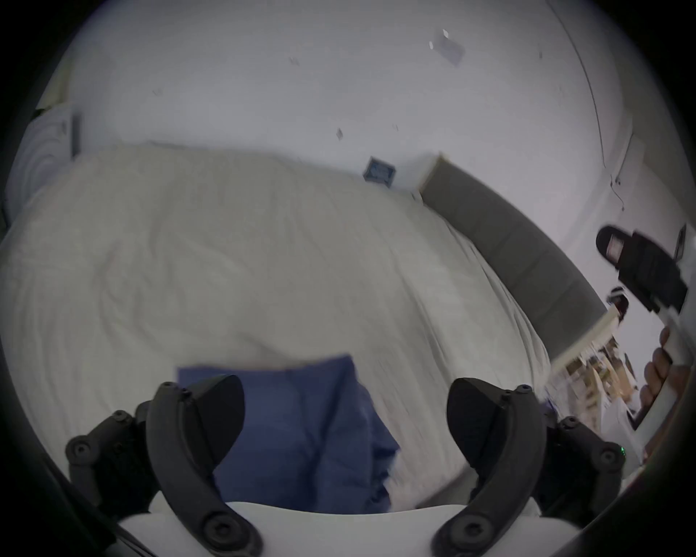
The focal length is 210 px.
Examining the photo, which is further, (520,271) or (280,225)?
(520,271)

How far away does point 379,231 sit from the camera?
0.589 m

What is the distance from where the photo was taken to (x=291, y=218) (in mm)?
456

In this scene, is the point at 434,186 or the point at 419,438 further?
the point at 434,186

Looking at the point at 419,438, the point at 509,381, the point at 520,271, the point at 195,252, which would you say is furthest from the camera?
the point at 520,271

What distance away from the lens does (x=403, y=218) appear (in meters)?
0.764

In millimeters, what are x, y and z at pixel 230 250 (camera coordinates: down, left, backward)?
(-50, 201, -315)

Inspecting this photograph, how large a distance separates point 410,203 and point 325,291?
2.752 feet

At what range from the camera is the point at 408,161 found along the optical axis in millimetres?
1073

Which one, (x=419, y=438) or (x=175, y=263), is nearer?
(x=419, y=438)

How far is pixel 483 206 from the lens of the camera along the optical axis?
0.768 m

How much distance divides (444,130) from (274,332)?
1370 mm

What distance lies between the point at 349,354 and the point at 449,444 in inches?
8.67

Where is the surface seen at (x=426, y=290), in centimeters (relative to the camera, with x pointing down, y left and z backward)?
(2.6, -18.9, -47.6)

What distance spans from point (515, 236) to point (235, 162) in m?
1.103

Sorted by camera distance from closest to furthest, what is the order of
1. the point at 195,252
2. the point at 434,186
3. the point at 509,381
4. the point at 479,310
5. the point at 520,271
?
the point at 195,252 → the point at 509,381 → the point at 479,310 → the point at 520,271 → the point at 434,186

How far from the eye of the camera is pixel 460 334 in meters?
0.413

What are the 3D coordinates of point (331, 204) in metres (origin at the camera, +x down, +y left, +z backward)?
(-0.229, 0.050, -0.601)

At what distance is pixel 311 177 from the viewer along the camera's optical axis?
731 mm

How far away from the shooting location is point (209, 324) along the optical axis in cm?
22.3

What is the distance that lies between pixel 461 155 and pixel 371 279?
128.7 centimetres

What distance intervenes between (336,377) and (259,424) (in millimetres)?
114

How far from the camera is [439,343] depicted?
37.2 centimetres
